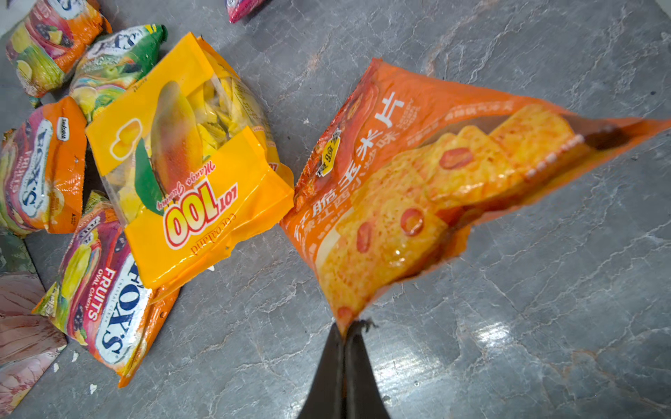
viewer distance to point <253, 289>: 22.2 cm
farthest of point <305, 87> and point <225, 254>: point <305, 87>
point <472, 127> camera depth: 7.7 cm
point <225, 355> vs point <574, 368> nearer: point <574, 368>
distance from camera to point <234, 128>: 18.1 cm
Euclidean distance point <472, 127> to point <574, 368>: 18.8 cm
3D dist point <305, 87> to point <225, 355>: 25.3 cm
